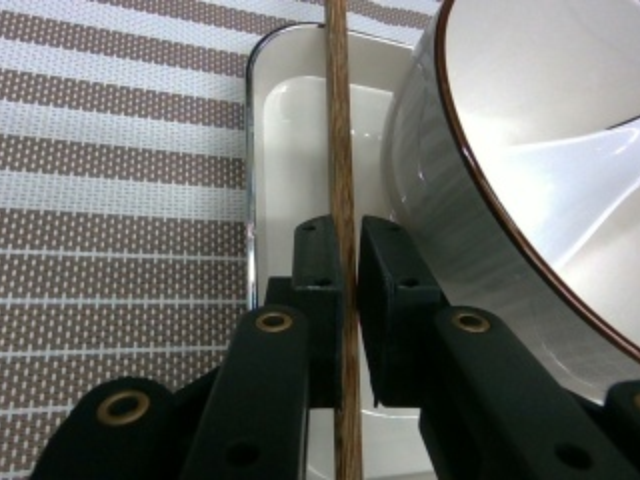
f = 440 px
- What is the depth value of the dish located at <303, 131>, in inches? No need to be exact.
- 6 in from the camera.
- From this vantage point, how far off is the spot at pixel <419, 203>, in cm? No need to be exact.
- Its depth is about 9 cm.
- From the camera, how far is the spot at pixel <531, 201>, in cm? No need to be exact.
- I'd estimate 13 cm.
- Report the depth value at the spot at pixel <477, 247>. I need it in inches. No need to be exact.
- Estimated at 3 in.
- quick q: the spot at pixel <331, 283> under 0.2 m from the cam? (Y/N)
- Y.
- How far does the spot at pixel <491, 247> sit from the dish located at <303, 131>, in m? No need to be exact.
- The distance is about 0.09 m.
